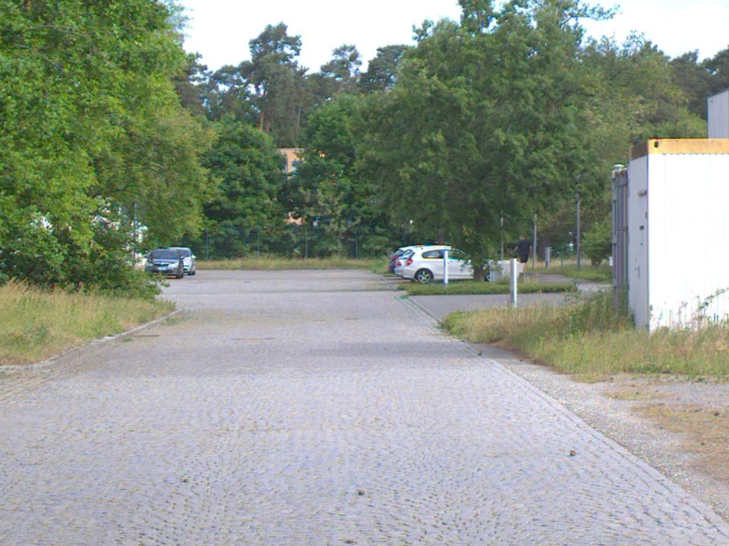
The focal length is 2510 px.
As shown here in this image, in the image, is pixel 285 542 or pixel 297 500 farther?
pixel 297 500

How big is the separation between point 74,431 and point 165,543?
7795 mm

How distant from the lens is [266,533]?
13153 millimetres

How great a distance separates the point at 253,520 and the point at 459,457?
4.06 m

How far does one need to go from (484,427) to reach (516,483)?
15.8 ft

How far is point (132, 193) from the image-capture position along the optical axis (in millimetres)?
61873

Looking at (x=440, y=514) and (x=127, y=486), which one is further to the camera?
(x=127, y=486)

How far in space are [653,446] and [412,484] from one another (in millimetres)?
3449

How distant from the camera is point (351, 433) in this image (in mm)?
19804

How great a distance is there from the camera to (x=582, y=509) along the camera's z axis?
14.5 m

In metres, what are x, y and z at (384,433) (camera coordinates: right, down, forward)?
(0.16, 1.26, 19.77)

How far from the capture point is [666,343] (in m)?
30.1

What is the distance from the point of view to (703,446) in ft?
60.8

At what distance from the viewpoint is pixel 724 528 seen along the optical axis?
13.4 metres

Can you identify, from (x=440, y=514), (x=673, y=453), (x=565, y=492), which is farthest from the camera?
(x=673, y=453)

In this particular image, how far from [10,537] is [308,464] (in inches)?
163

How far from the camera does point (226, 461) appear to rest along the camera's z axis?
17.4m

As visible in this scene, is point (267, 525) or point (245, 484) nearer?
point (267, 525)

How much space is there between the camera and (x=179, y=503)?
1467 cm

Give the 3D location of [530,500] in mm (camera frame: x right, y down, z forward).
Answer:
(971, 1319, 14666)

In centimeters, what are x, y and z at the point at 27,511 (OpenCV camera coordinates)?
(-193, 136, 1436)

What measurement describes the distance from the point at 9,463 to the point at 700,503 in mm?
5358

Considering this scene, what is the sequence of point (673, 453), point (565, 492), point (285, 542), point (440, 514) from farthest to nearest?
1. point (673, 453)
2. point (565, 492)
3. point (440, 514)
4. point (285, 542)
